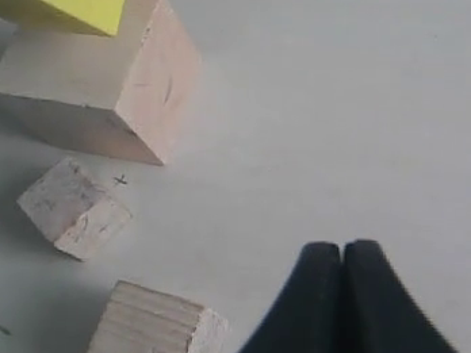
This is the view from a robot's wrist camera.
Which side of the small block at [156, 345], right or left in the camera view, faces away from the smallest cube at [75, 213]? right
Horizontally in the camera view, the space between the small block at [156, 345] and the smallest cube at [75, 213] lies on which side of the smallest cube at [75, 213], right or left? right
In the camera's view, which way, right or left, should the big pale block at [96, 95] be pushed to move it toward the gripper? right
